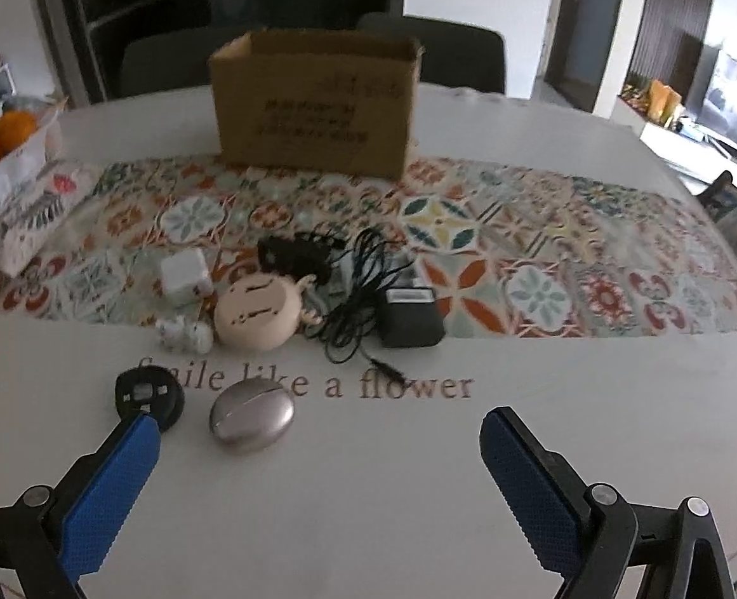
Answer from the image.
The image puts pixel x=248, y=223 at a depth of 40.1 cm.
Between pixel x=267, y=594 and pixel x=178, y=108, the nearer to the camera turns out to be pixel x=267, y=594.
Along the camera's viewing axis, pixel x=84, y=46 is 121.3 cm out.
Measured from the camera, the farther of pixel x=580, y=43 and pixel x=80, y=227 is pixel x=580, y=43.
